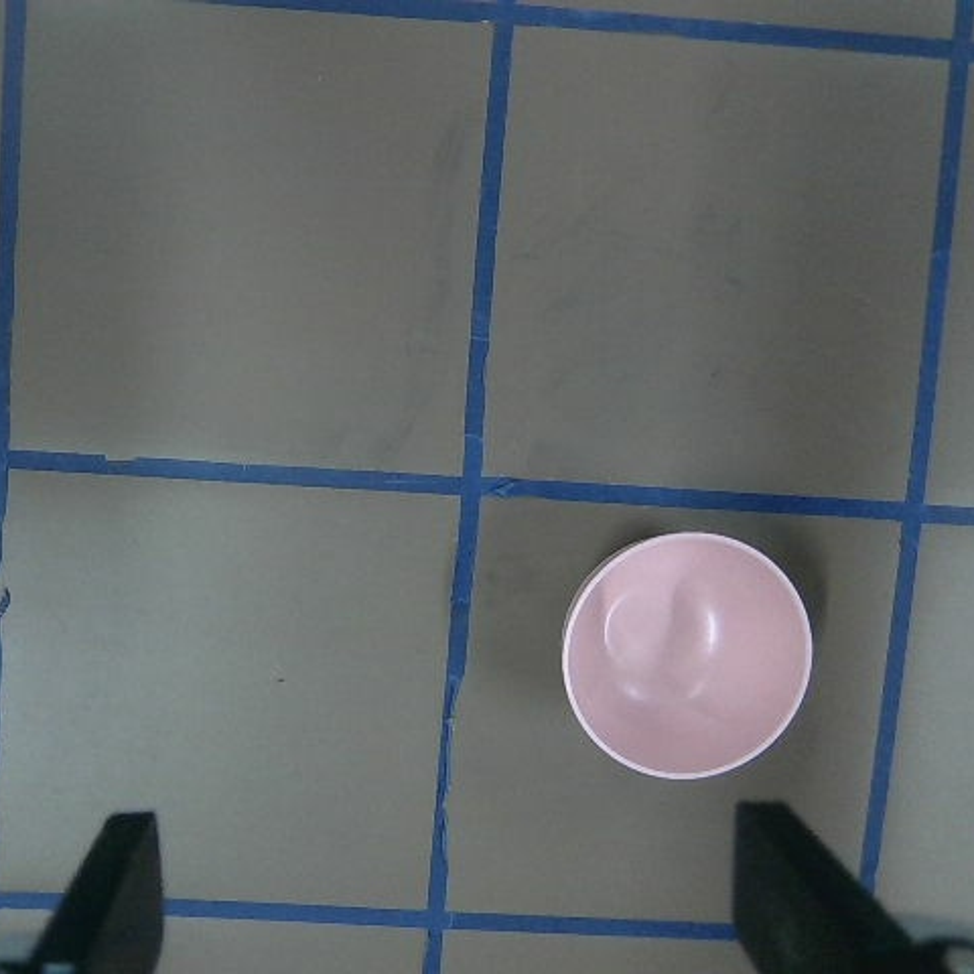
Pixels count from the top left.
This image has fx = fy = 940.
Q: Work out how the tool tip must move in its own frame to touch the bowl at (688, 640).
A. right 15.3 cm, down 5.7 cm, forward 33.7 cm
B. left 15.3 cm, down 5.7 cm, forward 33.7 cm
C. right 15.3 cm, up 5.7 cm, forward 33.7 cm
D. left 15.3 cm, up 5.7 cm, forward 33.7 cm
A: A
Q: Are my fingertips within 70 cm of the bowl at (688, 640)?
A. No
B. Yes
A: B
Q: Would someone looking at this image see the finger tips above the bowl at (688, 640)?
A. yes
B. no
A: B
